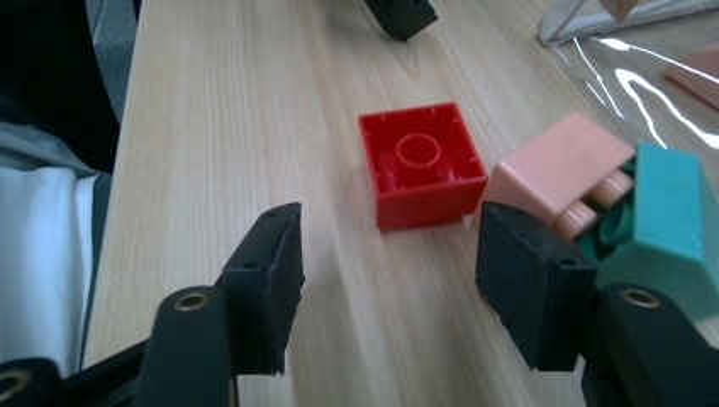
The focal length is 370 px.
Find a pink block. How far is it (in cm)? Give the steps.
Pixel: (563, 167)
Edges: (518, 150), (588, 226)
Apparent span = sqrt((588 - 518)**2 + (226 - 150)**2) = 103 px
Physical span ~ 2.5 cm
Distance from the camera = focal length * physical span / apparent span = 370 * 2.5 / 103 = 9.0 cm
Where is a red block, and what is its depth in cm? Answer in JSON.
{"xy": [419, 167], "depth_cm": 10.6}
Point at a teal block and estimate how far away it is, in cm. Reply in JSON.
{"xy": [670, 221], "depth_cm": 8.2}
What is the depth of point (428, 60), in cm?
16.5
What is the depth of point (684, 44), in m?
0.159
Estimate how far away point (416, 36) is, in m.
0.174
